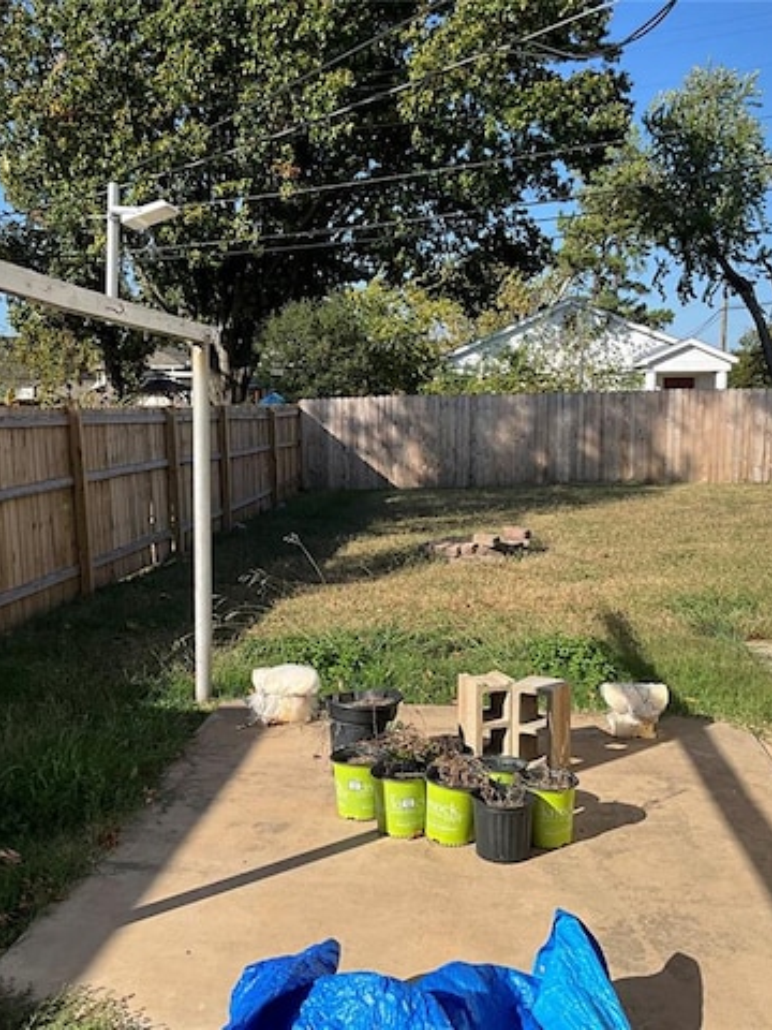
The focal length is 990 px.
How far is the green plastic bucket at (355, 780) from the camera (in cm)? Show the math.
Endpoints: (348, 746), (358, 822)
True size ~ 30.8 cm
Apparent size = sqrt((358 - 348)**2 + (822 - 746)**2) = 77 px
Distance from the camera = focal length * true size / apparent size = 990 * 30.8 / 77 = 396.0 cm
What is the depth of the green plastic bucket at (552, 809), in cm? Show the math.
Endpoints: (552, 769), (546, 852)
True size ~ 31.3 cm
Apparent size = sqrt((552 - 546)**2 + (852 - 769)**2) = 83 px
Distance from the camera = focal length * true size / apparent size = 990 * 31.3 / 83 = 373.3 cm
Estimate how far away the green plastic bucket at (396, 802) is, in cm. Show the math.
Endpoints: (399, 774), (399, 839)
True size ~ 25.1 cm
Apparent size = 839 - 774 = 65 px
Distance from the camera = focal length * true size / apparent size = 990 * 25.1 / 65 = 382.3 cm
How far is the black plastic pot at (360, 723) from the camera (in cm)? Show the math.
Endpoints: (327, 702), (401, 702)
True size ~ 33.5 cm
Apparent size = 401 - 327 = 74 px
Distance from the camera = focal length * true size / apparent size = 990 * 33.5 / 74 = 448.2 cm
